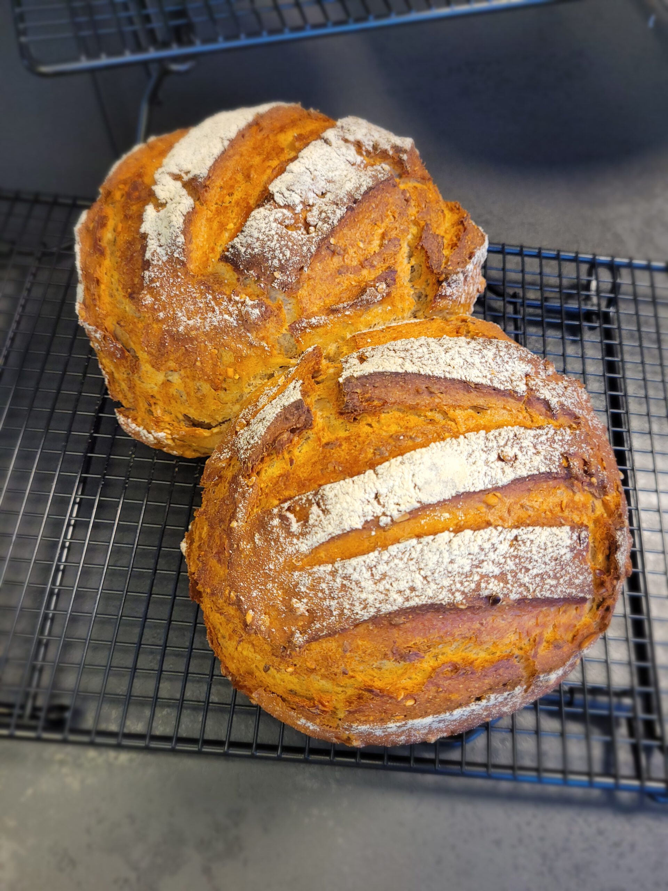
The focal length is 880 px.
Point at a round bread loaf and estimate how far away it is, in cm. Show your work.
Position in the image: (409, 534)
Opposite edges: (220, 659), (590, 412)
Size in pixels = sqrt((590 - 220)^2 + (659 - 412)^2) = 445 px
Real size ≈ 21.0 cm
Distance from the camera = focal length * real size / size in pixels = 880 * 21.0 / 445 = 41.5 cm
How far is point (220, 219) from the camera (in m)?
0.470
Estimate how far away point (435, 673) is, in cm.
40.9
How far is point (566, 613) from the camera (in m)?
0.424
